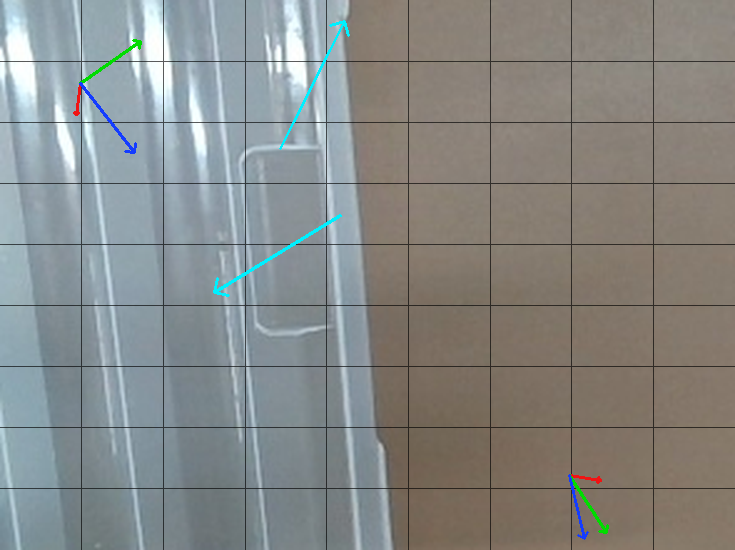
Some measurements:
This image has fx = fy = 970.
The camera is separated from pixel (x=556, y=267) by 599 mm.
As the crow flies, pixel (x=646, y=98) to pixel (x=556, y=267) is 118 mm.
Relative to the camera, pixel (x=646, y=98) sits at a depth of 580 mm.
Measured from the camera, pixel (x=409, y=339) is 618 mm away.
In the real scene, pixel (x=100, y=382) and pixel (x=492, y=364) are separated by 234 mm, point to point.
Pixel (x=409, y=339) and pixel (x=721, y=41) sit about 267 mm from each other.
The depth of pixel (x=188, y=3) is 487 mm.
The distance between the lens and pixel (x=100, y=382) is 543 mm.
